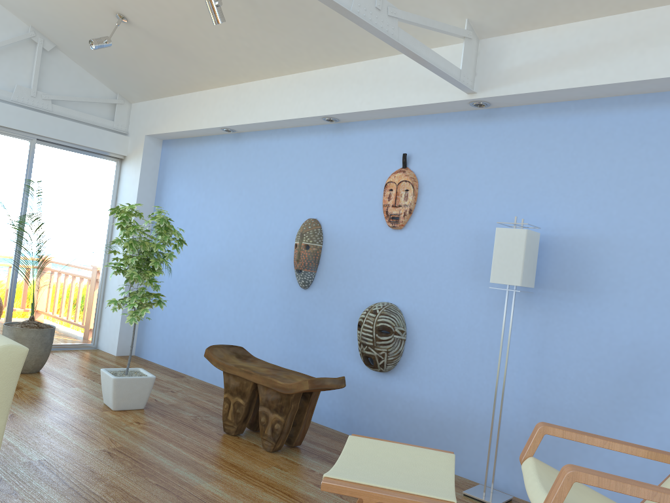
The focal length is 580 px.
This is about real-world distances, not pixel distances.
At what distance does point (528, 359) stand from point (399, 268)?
103 cm

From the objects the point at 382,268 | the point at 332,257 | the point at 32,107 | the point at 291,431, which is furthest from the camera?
the point at 32,107

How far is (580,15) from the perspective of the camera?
2.98m

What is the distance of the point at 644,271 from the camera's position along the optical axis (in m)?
2.88

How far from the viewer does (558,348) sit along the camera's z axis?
311cm

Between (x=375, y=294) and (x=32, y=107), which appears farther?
(x=32, y=107)

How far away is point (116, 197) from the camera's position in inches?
237

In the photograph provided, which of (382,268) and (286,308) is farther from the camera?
(286,308)

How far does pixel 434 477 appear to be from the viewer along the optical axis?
217 cm

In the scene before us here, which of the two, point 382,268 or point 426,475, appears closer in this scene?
point 426,475

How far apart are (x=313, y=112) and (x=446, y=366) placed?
204 centimetres

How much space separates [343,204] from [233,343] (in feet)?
5.20

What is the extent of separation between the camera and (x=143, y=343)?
18.9 ft

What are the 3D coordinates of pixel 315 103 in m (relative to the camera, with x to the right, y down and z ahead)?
(-0.15, -1.08, 4.24)

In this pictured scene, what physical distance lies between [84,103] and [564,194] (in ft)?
15.2

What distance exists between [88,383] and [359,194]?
2.56 metres

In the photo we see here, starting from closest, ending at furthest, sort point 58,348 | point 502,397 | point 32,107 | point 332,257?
1. point 502,397
2. point 332,257
3. point 32,107
4. point 58,348

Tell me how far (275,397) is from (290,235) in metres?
1.49

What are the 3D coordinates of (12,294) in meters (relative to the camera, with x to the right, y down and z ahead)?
(-2.94, 0.39, 5.28)

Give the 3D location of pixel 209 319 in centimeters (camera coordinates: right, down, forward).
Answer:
(-111, 60, 512)

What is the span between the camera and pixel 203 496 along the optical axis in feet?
8.84

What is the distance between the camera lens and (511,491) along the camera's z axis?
3.20 metres

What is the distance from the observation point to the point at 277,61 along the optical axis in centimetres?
434
